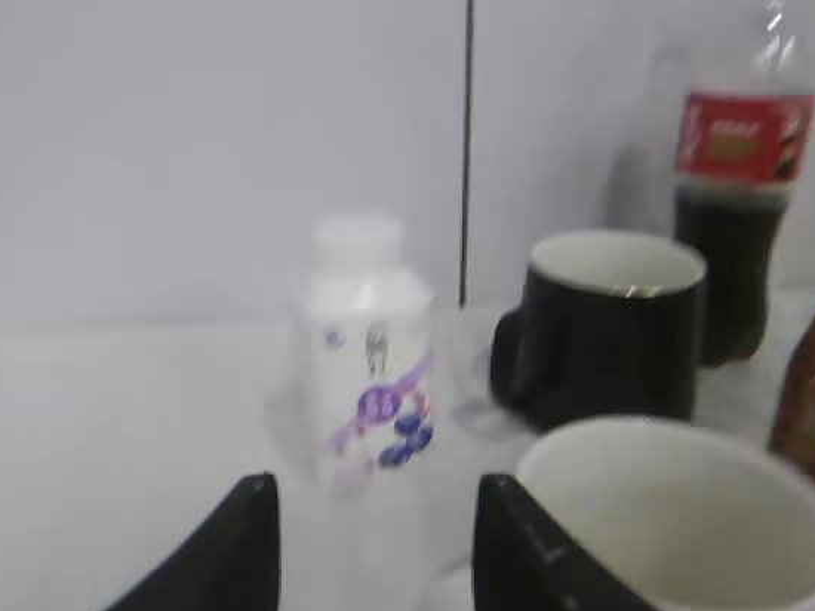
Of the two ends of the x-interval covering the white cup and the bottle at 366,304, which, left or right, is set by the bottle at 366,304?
left
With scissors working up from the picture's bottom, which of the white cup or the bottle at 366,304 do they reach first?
the white cup
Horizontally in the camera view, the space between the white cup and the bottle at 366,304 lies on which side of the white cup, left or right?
left
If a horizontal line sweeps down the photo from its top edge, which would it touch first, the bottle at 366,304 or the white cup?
the bottle
